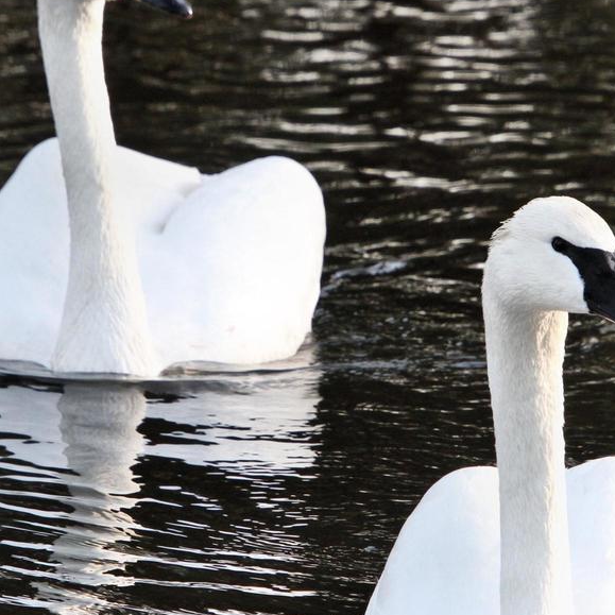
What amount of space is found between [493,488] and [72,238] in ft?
21.2

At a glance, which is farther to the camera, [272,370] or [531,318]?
[272,370]

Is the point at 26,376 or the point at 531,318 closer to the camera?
the point at 531,318

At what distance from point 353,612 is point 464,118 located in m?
13.9

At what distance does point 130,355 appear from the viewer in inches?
781

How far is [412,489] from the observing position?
55.7 feet

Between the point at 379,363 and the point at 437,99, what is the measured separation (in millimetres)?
9273

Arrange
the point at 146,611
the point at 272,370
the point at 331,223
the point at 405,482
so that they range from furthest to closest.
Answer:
the point at 331,223, the point at 272,370, the point at 405,482, the point at 146,611

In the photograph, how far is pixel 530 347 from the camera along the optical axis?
12.2 metres

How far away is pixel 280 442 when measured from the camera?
59.4 ft

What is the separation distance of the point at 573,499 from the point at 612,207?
1054 centimetres

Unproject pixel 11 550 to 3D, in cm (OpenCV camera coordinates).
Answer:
(-105, 86, 1565)

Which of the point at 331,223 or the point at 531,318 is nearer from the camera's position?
the point at 531,318

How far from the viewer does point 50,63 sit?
19.8m

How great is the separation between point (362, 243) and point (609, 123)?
459 cm

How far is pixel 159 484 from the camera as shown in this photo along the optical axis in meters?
17.2

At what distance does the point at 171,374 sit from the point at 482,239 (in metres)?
3.79

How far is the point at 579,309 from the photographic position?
1172 cm

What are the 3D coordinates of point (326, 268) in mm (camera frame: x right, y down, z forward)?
(101, -207, 23333)

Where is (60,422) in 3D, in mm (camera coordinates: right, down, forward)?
(-1053, 488, 18850)

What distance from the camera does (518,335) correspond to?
39.9 feet

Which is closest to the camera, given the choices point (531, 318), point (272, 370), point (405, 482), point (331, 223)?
point (531, 318)

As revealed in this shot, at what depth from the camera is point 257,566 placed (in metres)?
15.2
